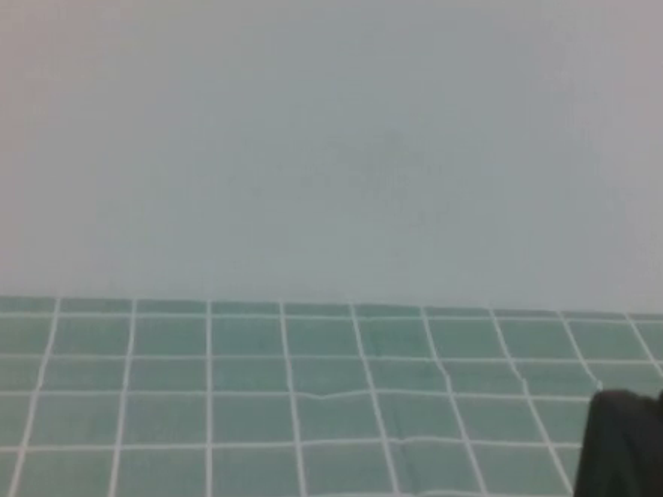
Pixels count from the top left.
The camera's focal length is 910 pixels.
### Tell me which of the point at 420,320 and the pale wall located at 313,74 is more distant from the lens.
The point at 420,320.

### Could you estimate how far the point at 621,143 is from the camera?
Around 62.2 centimeters.

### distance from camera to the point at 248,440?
Around 55.8 centimeters.

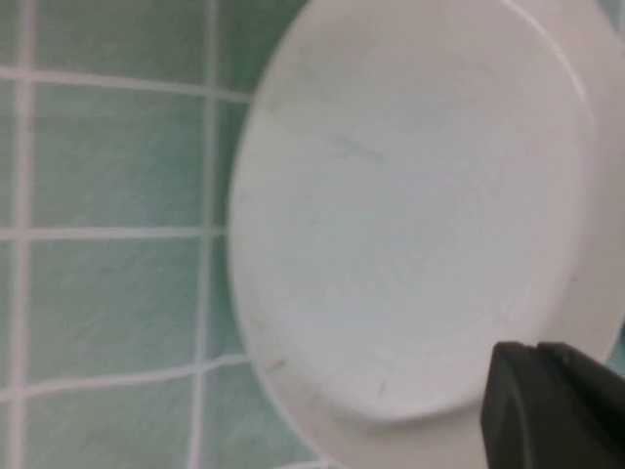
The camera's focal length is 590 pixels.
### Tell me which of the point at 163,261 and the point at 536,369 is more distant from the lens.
The point at 163,261.

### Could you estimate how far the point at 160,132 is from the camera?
Around 18.0 centimeters.

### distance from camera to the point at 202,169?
Around 18.7 centimeters.

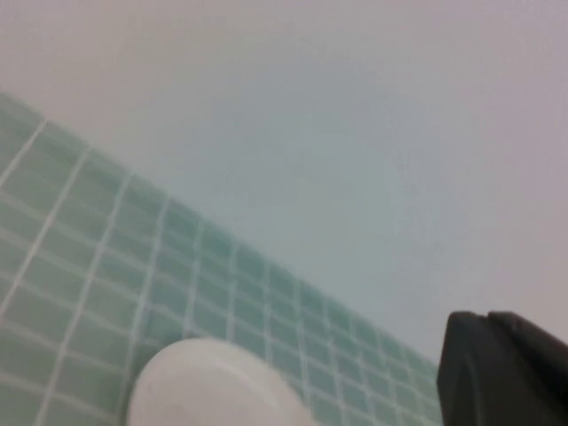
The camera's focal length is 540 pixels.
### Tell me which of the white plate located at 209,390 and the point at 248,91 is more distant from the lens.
The point at 248,91.

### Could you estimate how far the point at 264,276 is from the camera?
Around 59.6 centimeters.

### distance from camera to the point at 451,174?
Around 60.5 centimeters.

